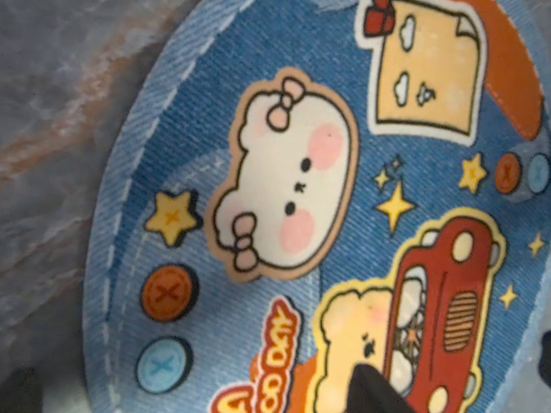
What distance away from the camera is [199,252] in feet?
0.355

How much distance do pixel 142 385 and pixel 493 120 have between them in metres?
0.134

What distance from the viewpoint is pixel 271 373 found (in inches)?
5.10

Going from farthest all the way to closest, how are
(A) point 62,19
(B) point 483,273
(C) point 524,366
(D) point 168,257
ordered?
(C) point 524,366, (B) point 483,273, (D) point 168,257, (A) point 62,19

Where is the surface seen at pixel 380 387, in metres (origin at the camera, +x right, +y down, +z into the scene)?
(0.018, 0.032, 0.096)

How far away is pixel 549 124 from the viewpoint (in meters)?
0.181

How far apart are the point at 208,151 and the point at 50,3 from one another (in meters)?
0.046

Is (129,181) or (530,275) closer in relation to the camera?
(129,181)

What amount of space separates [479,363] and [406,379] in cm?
3.8

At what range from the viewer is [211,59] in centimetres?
9.8

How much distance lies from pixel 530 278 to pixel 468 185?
0.180ft

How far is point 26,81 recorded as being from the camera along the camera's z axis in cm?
7.8

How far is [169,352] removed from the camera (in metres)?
0.111

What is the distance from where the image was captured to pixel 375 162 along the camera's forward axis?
0.134 m

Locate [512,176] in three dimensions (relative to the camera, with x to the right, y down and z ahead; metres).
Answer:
(0.079, -0.011, 0.175)

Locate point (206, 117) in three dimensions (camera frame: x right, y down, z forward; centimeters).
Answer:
(-1.6, -2.0, 10.1)

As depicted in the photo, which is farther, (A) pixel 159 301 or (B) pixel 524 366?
(B) pixel 524 366

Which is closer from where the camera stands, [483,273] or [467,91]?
[467,91]

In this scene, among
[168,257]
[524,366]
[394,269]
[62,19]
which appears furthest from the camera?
[524,366]

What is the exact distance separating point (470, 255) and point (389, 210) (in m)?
0.044

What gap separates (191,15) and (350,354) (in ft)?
0.338

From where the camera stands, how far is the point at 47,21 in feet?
0.254

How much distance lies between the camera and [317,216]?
0.412 feet
